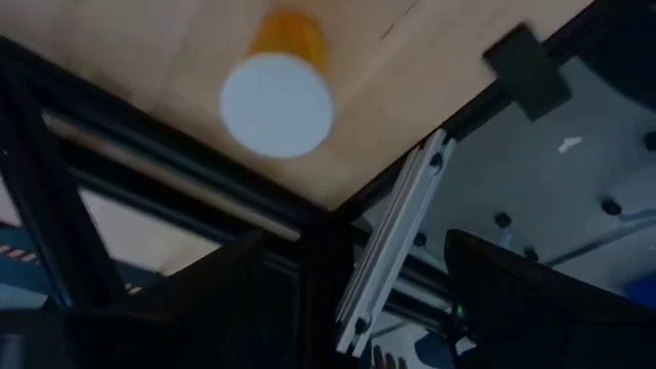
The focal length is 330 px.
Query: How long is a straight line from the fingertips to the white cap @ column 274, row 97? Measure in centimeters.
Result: 6.5
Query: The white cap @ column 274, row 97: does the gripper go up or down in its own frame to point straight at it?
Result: up
